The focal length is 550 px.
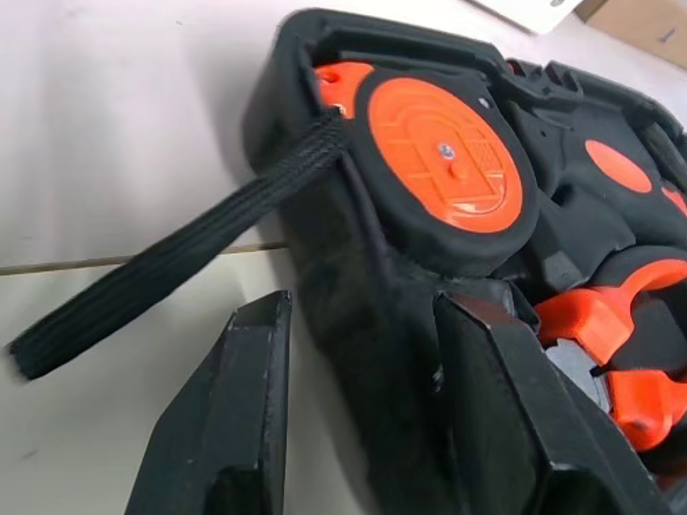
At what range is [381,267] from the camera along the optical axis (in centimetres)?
11.0

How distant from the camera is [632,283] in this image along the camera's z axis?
158 mm

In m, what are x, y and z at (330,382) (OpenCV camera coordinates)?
(-0.003, 0.029, 0.127)

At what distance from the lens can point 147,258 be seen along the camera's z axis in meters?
0.10

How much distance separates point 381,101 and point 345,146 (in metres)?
0.02

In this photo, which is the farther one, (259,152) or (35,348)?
(259,152)

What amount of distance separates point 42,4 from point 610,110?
0.20m

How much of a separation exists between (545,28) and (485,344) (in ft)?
1.05

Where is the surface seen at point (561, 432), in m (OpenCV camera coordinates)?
(0.025, 0.020, 0.063)

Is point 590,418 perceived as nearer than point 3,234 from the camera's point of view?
Yes

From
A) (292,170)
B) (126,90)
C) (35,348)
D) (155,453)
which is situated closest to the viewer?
(155,453)

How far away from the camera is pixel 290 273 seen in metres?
0.14

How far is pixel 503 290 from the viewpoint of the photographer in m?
0.13

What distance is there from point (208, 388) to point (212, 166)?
90 mm

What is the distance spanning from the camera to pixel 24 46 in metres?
0.14

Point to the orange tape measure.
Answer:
(448,170)

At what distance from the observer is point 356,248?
11.3cm

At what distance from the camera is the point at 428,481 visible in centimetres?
10.0
